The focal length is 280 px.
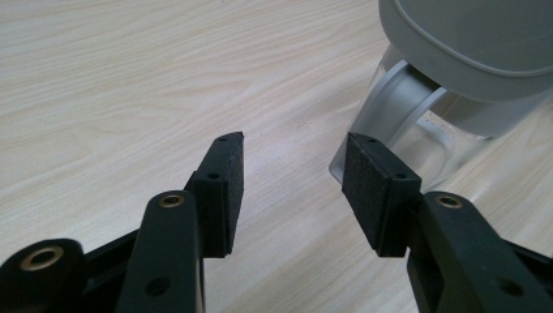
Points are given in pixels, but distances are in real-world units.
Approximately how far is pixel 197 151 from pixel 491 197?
206 mm

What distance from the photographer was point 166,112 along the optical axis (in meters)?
0.206

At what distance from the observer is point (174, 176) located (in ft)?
0.581

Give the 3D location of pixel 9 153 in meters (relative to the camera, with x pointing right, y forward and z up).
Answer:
(-0.164, 0.173, 0.002)

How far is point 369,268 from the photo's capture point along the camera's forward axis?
0.523 ft

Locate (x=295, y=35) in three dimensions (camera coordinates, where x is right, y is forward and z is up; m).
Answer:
(0.019, 0.282, 0.121)

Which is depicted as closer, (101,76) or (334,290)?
(334,290)

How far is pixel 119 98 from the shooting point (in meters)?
0.208

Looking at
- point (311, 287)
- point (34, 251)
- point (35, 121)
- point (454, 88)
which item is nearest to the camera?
point (34, 251)

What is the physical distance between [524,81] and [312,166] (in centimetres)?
12.2

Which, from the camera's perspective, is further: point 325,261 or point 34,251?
point 325,261

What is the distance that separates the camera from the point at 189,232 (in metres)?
0.064

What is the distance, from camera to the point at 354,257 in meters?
0.162

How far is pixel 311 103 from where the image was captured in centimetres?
22.9

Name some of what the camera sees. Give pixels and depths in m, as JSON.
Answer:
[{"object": "lid", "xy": [476, 39], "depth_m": 0.096}]

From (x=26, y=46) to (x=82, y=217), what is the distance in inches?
6.72

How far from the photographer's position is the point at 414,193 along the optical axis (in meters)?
0.079

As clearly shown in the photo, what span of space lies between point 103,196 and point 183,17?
196 mm
